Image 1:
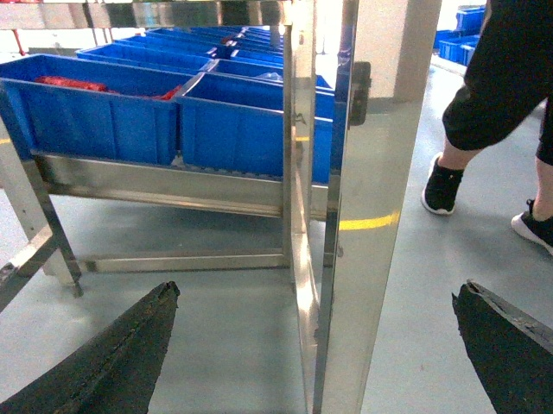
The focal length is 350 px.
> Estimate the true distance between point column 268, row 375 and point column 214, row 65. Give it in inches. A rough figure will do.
~43in
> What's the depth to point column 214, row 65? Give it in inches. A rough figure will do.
~51in
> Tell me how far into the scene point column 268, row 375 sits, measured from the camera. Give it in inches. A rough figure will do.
~28in
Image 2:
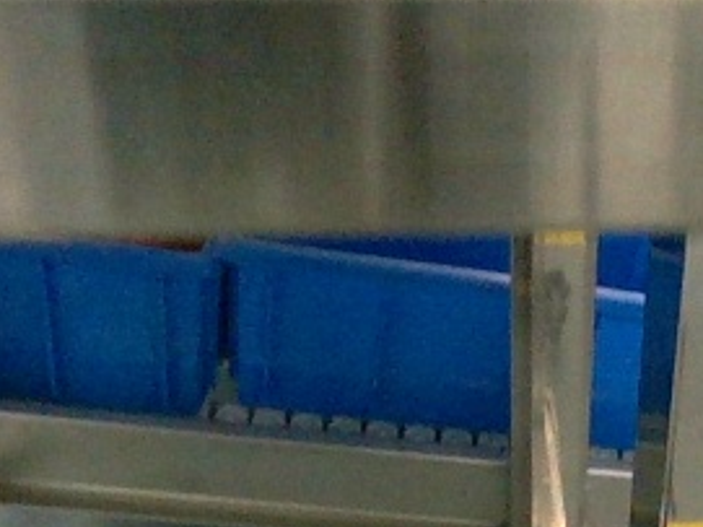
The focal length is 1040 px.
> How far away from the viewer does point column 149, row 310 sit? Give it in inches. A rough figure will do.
~37in
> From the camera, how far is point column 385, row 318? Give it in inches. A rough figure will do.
~37in
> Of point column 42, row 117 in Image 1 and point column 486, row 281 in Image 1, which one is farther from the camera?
point column 486, row 281 in Image 1
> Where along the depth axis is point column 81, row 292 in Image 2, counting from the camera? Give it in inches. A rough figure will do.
~37in
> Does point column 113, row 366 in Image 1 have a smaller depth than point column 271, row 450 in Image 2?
yes
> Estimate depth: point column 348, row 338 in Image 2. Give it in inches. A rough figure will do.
~38in
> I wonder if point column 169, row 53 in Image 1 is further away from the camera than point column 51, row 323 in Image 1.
yes
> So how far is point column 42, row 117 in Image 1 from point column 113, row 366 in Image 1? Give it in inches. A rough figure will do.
~37in
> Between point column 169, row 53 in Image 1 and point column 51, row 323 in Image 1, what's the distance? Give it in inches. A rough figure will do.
~43in
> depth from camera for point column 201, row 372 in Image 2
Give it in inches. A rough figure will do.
~38in
